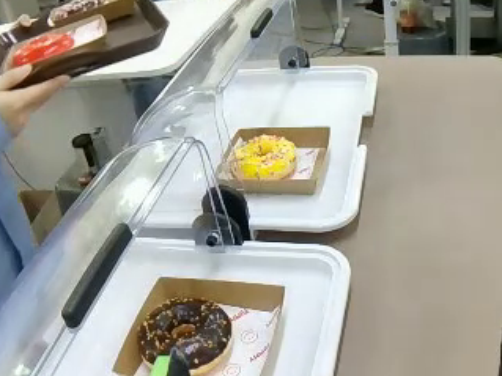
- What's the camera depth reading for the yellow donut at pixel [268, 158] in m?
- ~0.769 m
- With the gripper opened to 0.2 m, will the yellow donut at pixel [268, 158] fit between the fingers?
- Yes
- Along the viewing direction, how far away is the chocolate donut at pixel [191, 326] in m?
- ~0.542 m
